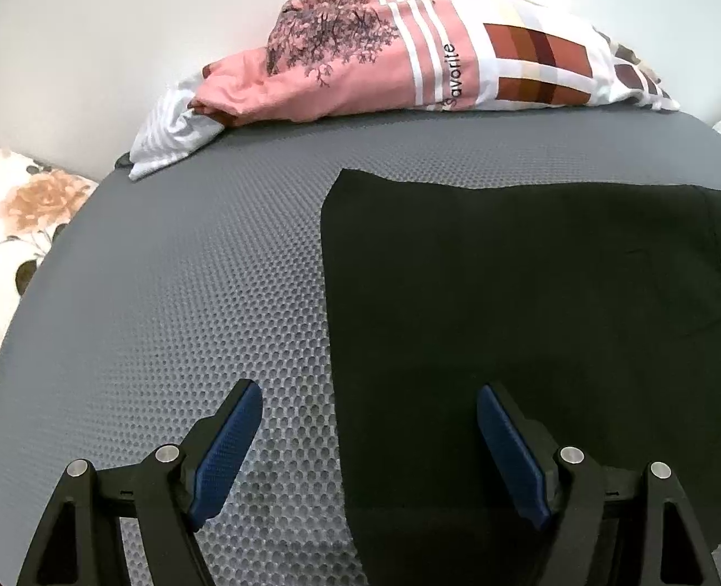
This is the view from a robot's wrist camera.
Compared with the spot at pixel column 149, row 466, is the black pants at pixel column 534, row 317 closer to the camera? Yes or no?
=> no
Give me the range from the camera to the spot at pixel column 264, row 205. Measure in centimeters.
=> ~27.3 centimeters
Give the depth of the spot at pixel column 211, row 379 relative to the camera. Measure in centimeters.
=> ~17.2 centimeters
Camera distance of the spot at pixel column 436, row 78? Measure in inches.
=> ~12.3 inches
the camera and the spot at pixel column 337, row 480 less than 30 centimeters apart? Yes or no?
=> yes
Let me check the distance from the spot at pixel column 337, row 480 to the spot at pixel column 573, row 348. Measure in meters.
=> ~0.115 meters
